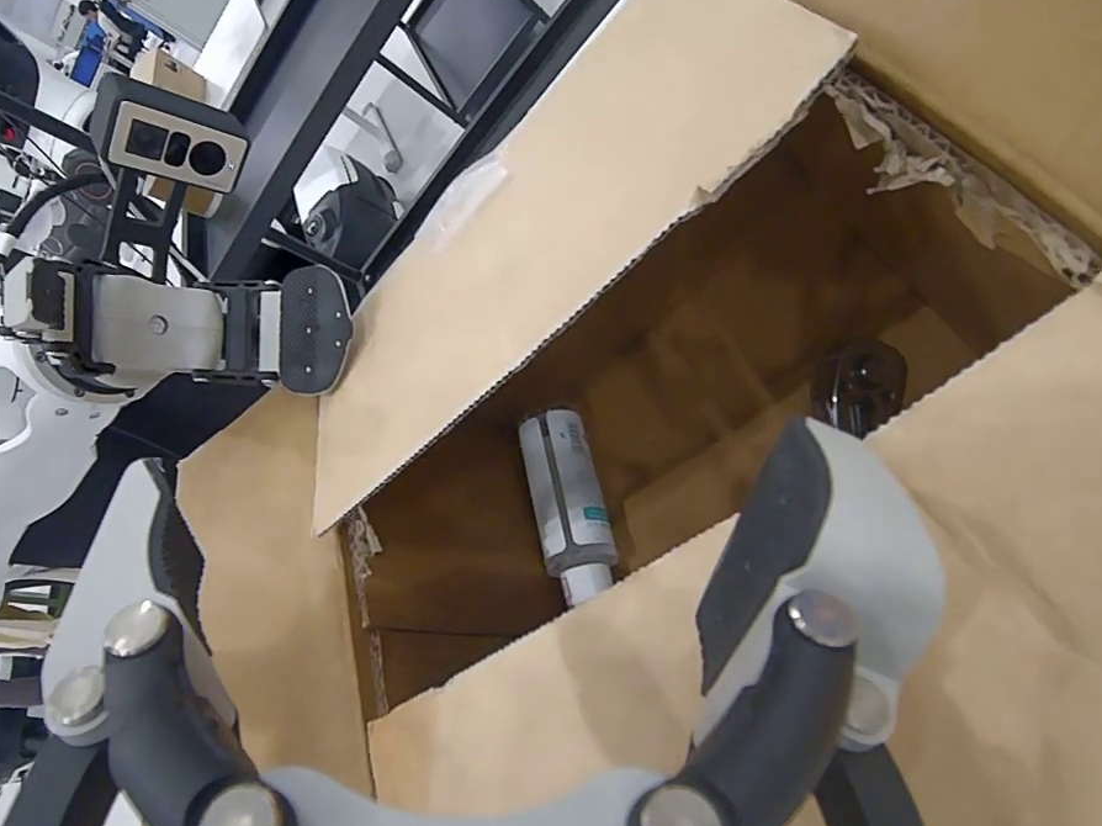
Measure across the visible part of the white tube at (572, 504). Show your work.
Physical size: about 3.7 cm
Opposite edges: (534, 515), (602, 497)
Apparent size = sqrt((602 - 534)^2 + (515 - 497)^2) = 70 px
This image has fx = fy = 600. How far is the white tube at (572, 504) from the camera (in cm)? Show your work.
Depth = focal length * physical size / apparent size = 600 * 3.7 / 70 = 31.7 cm
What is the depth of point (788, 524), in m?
0.084
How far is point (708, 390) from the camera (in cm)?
32.0
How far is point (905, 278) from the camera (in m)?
0.262
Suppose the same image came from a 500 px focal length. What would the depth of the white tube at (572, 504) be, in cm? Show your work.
Depth = focal length * physical size / apparent size = 500 * 3.7 / 70 = 26.4 cm
